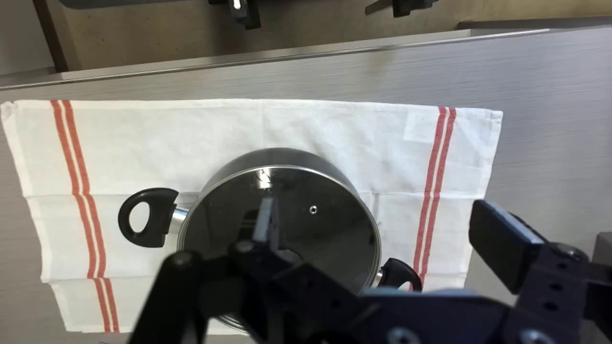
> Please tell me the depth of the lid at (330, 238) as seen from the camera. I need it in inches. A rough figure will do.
16 inches
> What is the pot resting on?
The pot is on a white cloth with red stripes.
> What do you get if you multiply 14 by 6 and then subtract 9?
75
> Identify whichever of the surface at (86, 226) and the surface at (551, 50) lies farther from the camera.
the surface at (86, 226)
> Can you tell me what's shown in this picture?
A dark pot with a glass lid and black handles sits on a white cloth with red stripes on a grey surface, with black gripper parts in the foreground.
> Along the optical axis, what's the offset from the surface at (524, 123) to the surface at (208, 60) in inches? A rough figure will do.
31 inches
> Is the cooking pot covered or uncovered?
Covered with a lid
